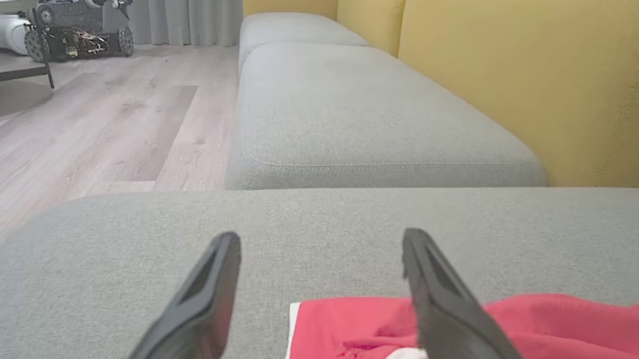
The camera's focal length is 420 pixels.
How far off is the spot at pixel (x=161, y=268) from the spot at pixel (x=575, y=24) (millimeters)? 799 millimeters
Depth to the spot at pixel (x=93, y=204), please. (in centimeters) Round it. 48 centimeters
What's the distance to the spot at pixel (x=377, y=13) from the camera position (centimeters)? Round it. 191 centimeters
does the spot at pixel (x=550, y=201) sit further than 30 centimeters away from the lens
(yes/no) Yes
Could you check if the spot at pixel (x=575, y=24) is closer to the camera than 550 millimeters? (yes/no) No
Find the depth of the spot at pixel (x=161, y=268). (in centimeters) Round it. 36 centimeters
